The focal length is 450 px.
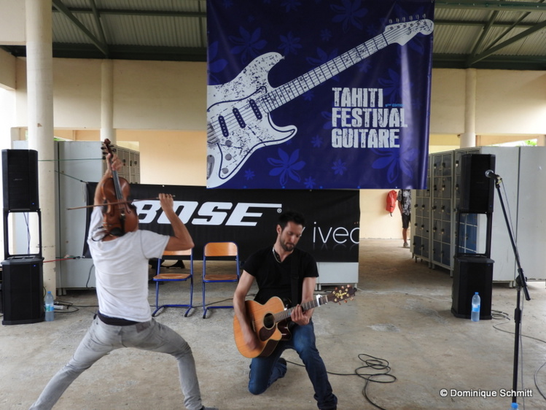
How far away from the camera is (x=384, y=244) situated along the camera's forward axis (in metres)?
13.1

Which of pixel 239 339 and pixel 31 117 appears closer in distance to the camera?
pixel 239 339

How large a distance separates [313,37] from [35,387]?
5.52 metres

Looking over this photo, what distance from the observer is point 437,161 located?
30.1 feet

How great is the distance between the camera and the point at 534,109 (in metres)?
10.6

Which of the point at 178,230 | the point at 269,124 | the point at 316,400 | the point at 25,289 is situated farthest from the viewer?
the point at 269,124

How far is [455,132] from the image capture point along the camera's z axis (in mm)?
10625

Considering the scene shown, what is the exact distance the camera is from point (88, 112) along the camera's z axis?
10031 mm

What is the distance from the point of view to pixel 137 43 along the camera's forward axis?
10.0 meters

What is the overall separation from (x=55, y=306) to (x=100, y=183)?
4.22m

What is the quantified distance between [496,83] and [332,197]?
6.16 meters

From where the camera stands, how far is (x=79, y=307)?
634 cm

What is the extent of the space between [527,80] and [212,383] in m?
10.4

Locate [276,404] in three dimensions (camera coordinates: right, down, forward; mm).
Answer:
(29, 1573, 3525)

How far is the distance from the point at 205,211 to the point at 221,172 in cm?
85

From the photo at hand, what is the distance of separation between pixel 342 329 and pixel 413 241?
5.60m

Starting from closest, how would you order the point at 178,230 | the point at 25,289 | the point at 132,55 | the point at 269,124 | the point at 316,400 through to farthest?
the point at 178,230 → the point at 316,400 → the point at 25,289 → the point at 269,124 → the point at 132,55

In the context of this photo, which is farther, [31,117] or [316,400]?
[31,117]

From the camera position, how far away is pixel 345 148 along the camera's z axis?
264 inches

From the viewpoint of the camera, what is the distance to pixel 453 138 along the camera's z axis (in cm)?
1385

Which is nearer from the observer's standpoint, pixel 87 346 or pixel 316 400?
pixel 87 346

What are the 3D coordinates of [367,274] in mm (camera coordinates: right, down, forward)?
(1846, 1367, 8773)

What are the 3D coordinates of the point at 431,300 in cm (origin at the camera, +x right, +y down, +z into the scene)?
(245, 147, 691)
